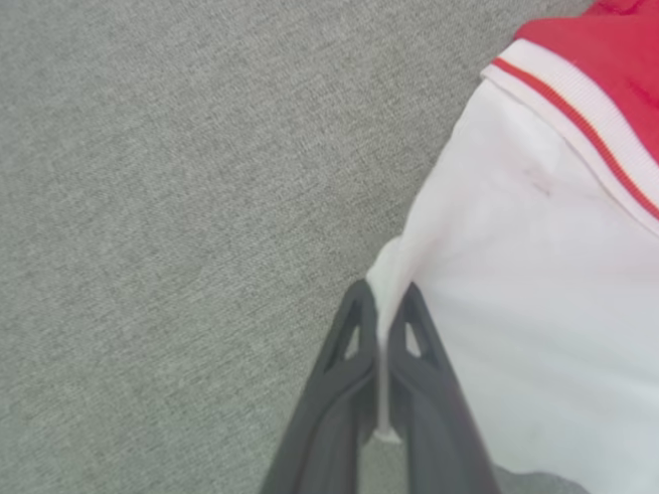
| far object the spot at (211, 268) vs the spot at (30, 113) | the spot at (30, 113) |
| far object the spot at (594, 1) vs the spot at (64, 56) | the spot at (64, 56) |
| far object the spot at (503, 221) vs the spot at (309, 95) | the spot at (309, 95) |
| the spot at (606, 31) depth from viewpoint | 15 centimeters |
| estimated 3D distance, the spot at (309, 95) to the spot at (594, 1) | 11 centimeters |
